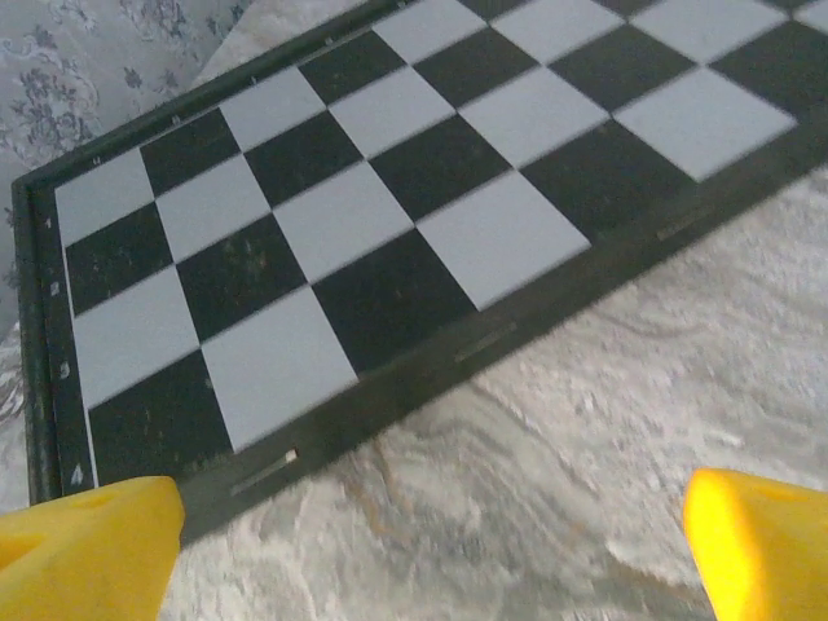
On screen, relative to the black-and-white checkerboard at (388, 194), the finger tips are lower.
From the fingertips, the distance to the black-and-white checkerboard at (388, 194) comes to 5 inches.
